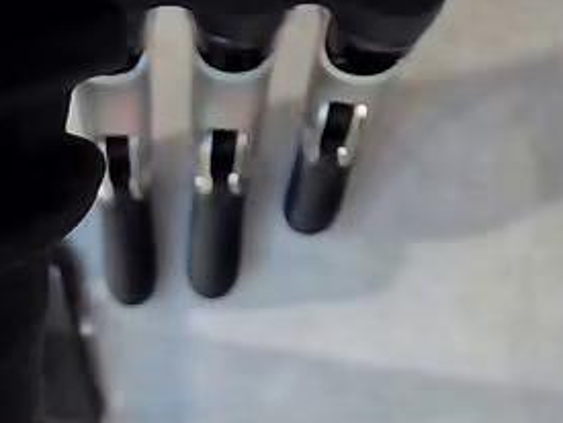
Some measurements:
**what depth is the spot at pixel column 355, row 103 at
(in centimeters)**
around 14.3 cm

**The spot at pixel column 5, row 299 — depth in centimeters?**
around 7.5 cm

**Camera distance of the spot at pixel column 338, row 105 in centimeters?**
around 14.1 cm

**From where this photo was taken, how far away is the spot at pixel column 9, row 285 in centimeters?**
around 7.4 cm

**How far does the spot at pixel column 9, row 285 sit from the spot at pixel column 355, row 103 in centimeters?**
around 9.1 cm

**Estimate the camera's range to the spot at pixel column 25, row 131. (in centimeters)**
around 6.1 cm

